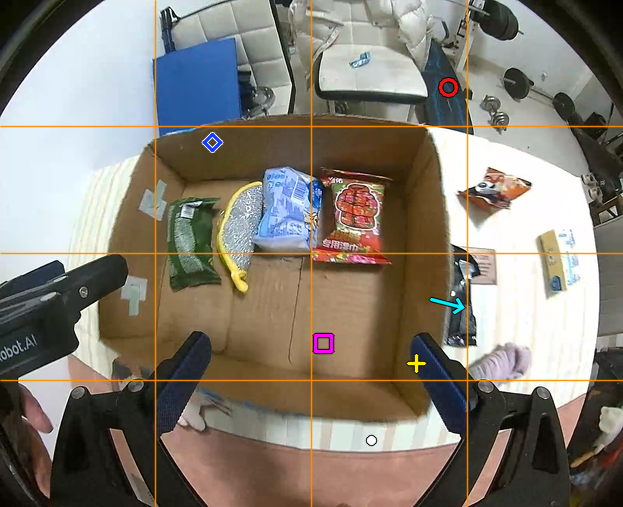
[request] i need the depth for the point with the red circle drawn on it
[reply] 0.934 meters.
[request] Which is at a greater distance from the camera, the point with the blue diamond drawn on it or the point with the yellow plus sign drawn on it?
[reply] The point with the blue diamond drawn on it.
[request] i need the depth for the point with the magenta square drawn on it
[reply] 0.261 meters.
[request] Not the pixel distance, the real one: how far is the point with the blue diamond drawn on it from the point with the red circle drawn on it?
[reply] 1.459 meters.
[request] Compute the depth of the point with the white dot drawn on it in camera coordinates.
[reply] 0.239 meters.
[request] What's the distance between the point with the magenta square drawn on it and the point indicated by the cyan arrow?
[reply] 0.169 meters.
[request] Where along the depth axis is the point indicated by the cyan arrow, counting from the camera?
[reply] 0.234 meters.
